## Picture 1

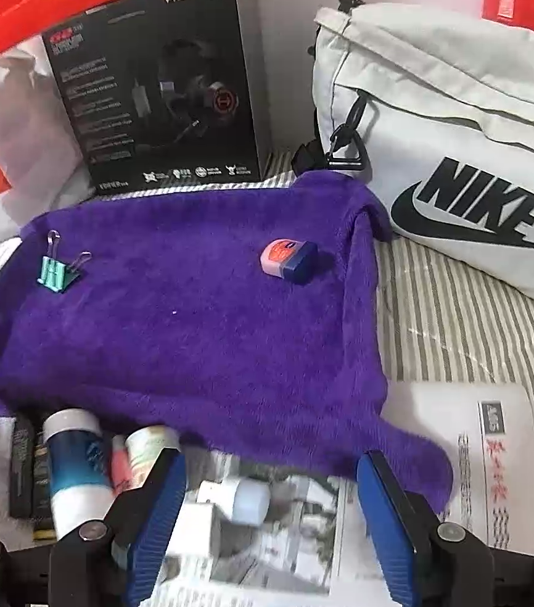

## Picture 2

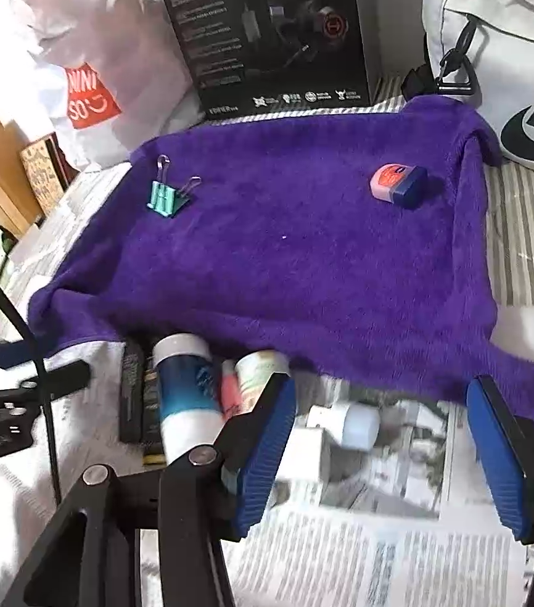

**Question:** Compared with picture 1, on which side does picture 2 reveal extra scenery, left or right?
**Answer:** Left.

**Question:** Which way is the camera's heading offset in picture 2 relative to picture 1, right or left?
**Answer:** Left.

